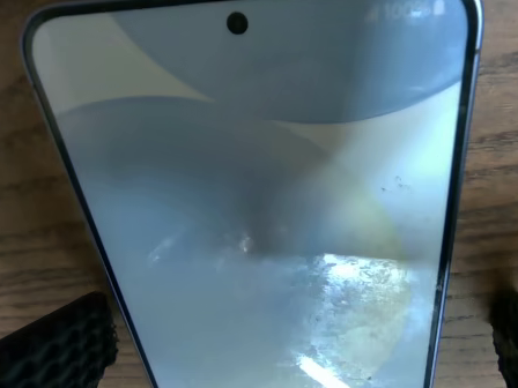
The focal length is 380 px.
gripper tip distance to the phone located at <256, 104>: 56 millimeters
